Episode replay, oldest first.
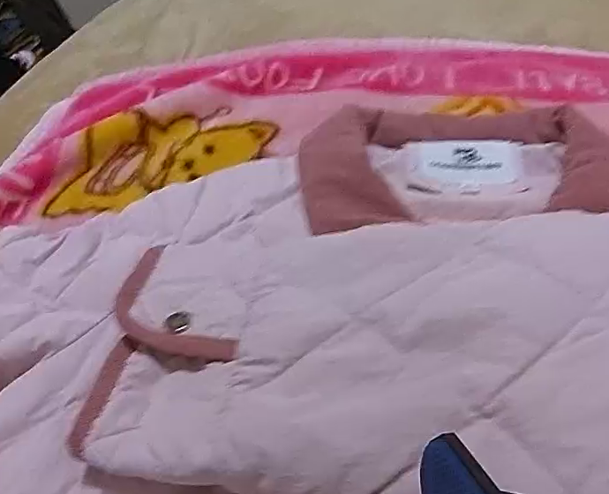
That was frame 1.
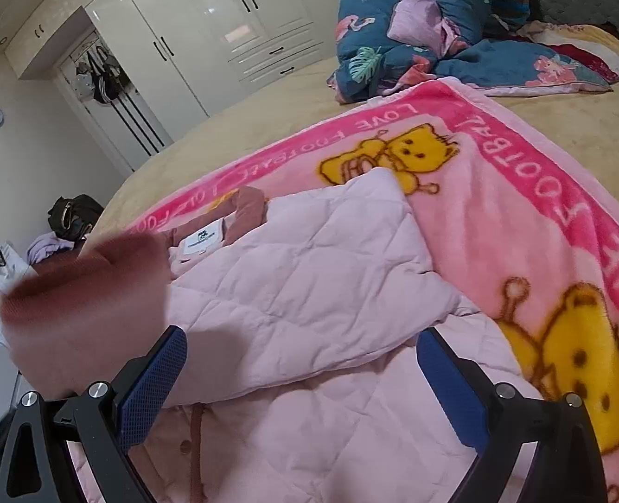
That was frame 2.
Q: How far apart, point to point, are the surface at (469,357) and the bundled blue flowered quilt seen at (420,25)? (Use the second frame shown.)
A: About 78.8 centimetres.
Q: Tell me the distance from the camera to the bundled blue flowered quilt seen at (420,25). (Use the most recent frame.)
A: About 53.3 centimetres.
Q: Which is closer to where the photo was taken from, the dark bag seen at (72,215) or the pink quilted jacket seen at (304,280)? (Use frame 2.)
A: The pink quilted jacket.
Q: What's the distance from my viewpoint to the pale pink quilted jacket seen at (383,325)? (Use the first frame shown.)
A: About 24.4 centimetres.
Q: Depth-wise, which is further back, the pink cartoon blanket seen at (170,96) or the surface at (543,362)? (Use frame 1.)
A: The pink cartoon blanket seen at (170,96).
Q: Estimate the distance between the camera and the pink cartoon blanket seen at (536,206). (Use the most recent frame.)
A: About 23.4 centimetres.
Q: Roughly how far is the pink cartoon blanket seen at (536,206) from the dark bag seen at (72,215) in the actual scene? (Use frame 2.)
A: About 249.4 centimetres.
